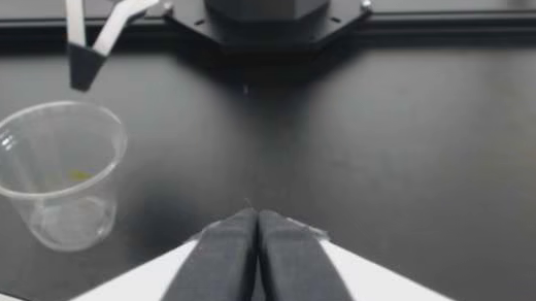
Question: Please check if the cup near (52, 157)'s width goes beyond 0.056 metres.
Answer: Yes.

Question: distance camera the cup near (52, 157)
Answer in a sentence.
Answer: The cup near (52, 157) is at a depth of 46.4 centimetres.

